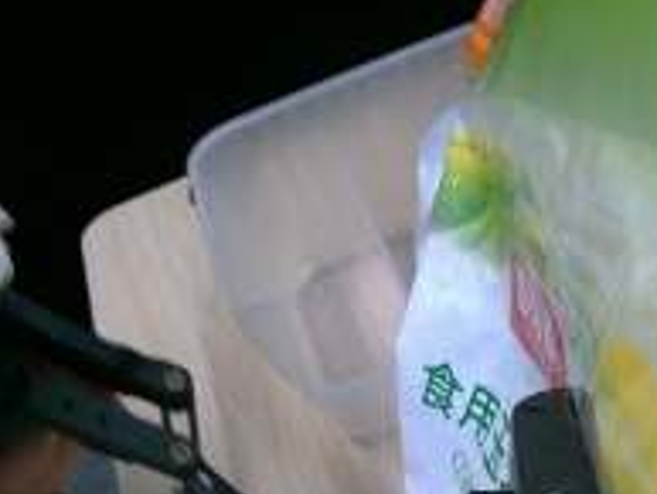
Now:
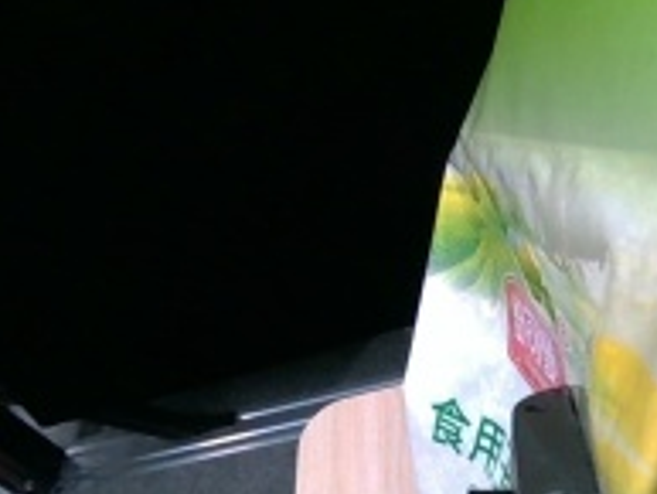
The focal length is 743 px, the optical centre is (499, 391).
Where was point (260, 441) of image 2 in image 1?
hidden
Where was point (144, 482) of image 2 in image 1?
out of view
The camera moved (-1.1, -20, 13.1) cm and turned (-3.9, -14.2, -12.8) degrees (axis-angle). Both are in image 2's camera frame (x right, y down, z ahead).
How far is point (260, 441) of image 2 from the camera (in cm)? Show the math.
In image 1: hidden, so can't triangulate
Estimated depth ≈ 124.5 cm
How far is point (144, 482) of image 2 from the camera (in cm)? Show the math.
In image 1: out of view, so can't triangulate
Estimated depth ≈ 125.1 cm
